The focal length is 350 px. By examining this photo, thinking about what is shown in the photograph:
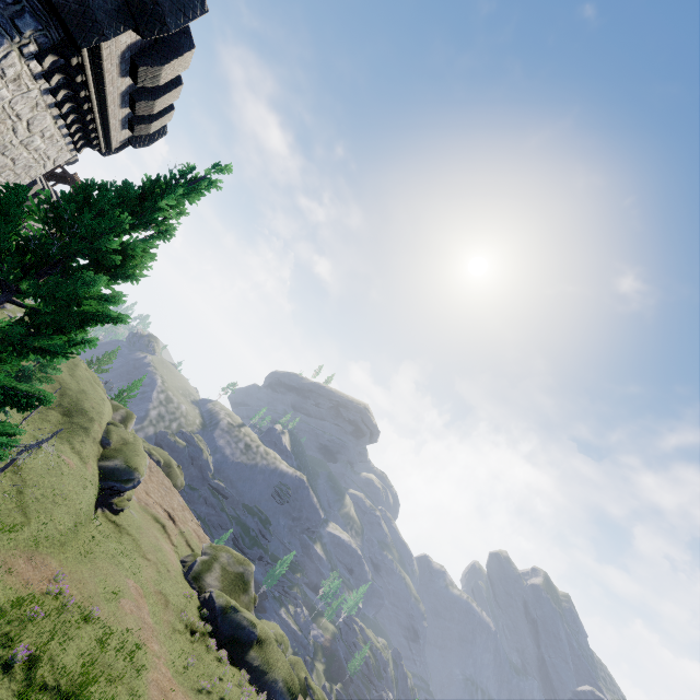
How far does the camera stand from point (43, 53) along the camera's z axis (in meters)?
8.02

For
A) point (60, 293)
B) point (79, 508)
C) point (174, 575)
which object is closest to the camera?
point (60, 293)

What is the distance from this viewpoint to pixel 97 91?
10375mm

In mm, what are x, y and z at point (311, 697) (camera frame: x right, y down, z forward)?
(-5162, 46168, 46531)

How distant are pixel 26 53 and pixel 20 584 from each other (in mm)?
23061

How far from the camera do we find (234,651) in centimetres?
2866

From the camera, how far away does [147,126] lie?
1428cm

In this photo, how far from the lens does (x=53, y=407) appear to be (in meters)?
36.2

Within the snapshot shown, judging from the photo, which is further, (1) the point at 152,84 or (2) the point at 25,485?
(2) the point at 25,485

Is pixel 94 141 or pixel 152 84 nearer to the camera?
pixel 152 84

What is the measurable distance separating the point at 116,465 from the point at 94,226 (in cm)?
3795

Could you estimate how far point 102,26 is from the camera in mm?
7738

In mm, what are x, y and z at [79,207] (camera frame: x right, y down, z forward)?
(-4743, -2501, 6133)

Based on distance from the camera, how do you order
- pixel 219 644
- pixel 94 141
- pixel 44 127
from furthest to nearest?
pixel 219 644 > pixel 94 141 > pixel 44 127

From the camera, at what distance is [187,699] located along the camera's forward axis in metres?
20.9

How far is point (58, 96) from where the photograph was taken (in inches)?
384

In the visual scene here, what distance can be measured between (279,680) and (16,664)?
19433mm

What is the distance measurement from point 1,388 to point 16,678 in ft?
49.5

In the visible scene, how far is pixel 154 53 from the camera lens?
9805 millimetres

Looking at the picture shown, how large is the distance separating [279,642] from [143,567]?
3190 cm

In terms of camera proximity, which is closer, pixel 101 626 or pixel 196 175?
pixel 196 175

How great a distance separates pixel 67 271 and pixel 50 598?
21943mm

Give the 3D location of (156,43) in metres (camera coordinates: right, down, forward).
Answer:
(-5.35, -8.50, 9.70)
